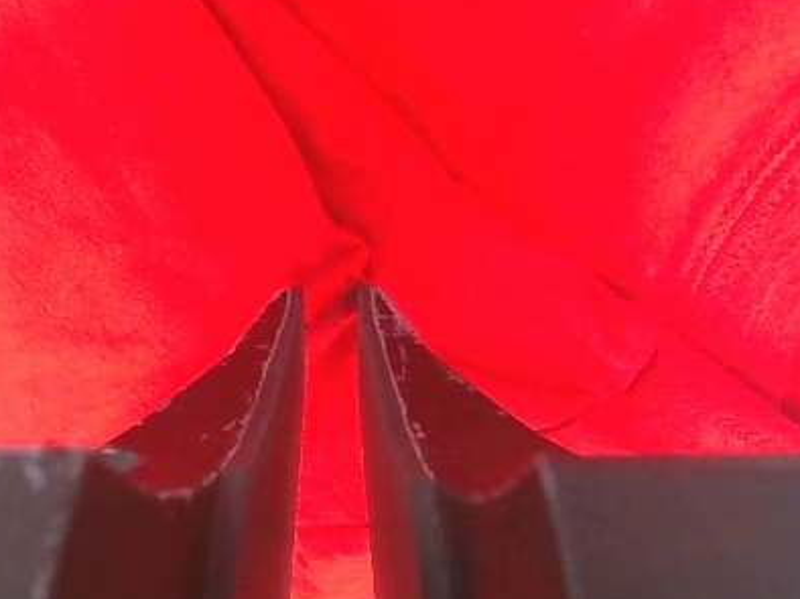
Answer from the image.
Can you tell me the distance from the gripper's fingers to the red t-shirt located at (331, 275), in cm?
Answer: 1.2 centimetres
